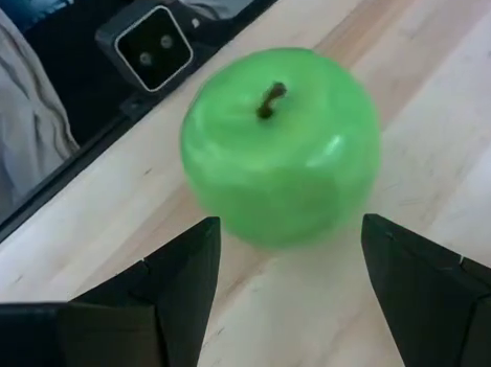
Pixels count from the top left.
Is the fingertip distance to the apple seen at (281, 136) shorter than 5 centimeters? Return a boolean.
True
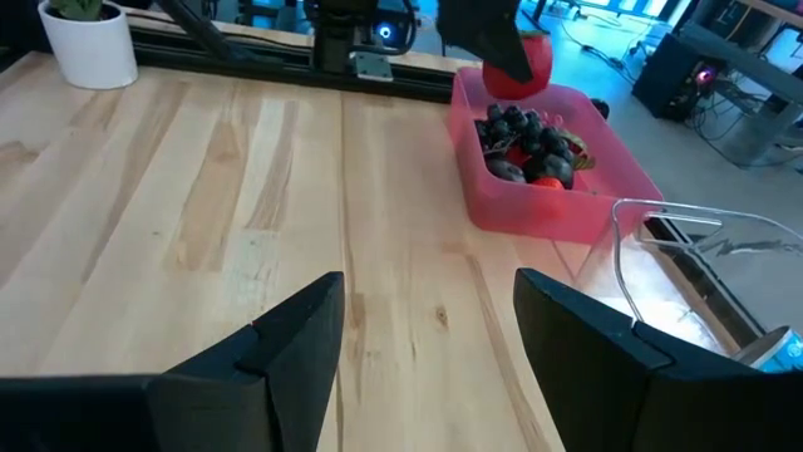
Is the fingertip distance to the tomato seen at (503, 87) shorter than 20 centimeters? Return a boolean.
False
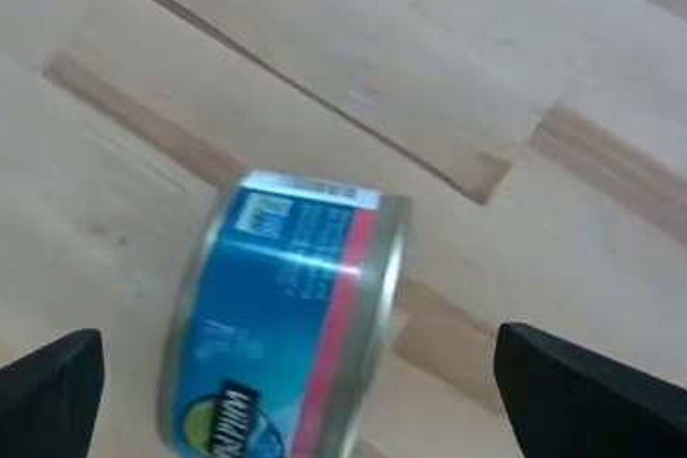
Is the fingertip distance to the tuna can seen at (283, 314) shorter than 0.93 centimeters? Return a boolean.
False
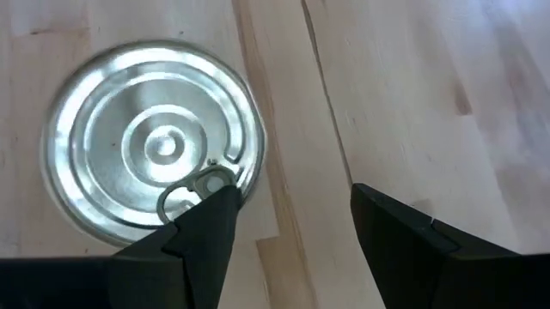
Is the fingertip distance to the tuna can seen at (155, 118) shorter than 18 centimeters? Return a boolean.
True
